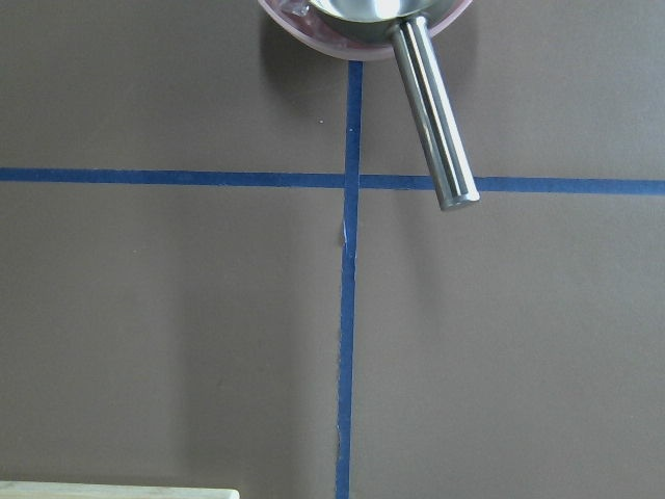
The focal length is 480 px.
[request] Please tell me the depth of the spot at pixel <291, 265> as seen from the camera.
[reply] I'd say 0.344 m.
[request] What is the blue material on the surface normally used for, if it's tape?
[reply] Tape like that is normally used to mark out areas or stick things down.
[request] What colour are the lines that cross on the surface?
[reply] Blue
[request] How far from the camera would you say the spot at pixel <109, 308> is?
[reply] It's about 0.354 m away.
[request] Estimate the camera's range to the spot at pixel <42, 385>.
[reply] Depth: 0.361 m.
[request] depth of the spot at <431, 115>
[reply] Roughly 0.228 m from the viewpoint.
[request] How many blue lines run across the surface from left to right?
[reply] One
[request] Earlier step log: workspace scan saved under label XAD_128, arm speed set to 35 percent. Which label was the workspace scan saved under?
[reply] XAD_128
